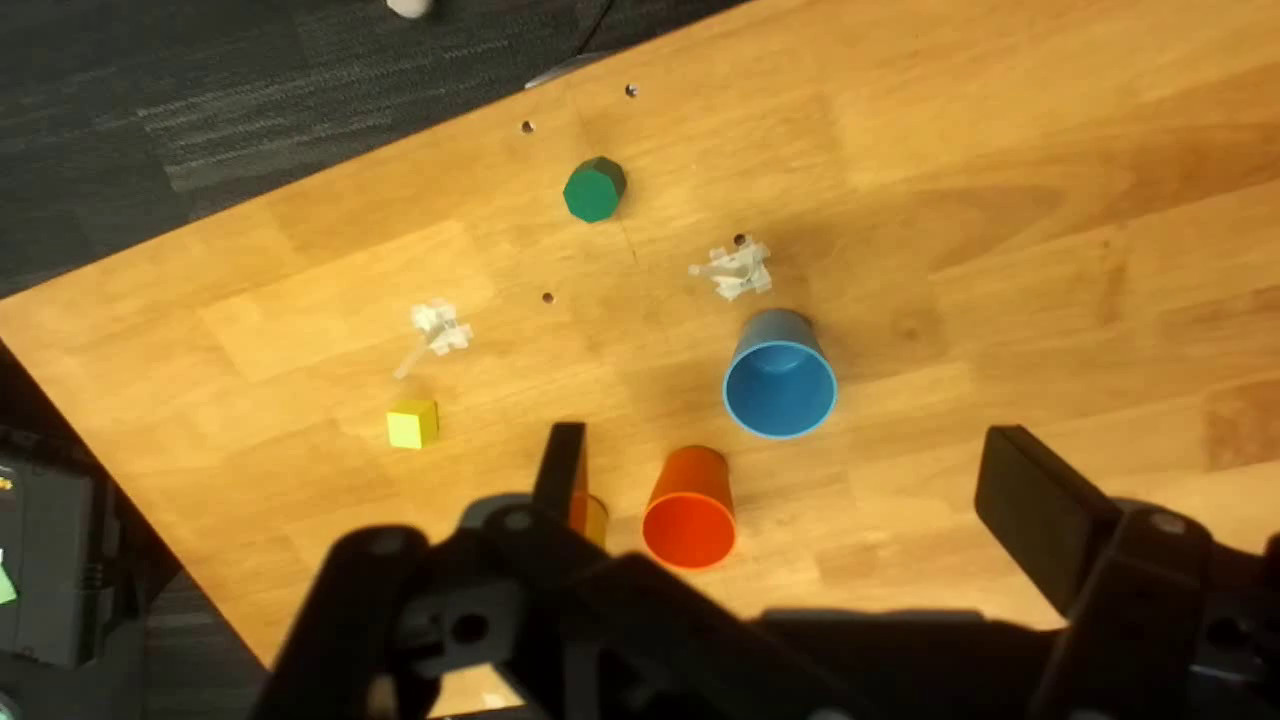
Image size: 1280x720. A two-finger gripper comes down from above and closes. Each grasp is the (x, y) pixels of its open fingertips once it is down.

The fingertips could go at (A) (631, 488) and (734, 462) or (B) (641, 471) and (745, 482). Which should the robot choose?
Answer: B

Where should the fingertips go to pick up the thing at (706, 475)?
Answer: [[642, 478], [743, 481]]

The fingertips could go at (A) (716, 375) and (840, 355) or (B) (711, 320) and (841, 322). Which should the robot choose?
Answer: A

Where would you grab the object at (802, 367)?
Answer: [[716, 377], [843, 370]]

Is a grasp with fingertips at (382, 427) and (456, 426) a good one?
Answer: Yes

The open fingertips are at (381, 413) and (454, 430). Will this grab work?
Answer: Yes

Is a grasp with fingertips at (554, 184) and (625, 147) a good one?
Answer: Yes

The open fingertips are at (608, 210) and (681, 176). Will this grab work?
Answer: No

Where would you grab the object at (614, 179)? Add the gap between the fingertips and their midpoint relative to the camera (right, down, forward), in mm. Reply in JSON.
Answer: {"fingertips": [[568, 158], [631, 210]], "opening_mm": 58, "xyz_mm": [-31, -130, 531]}

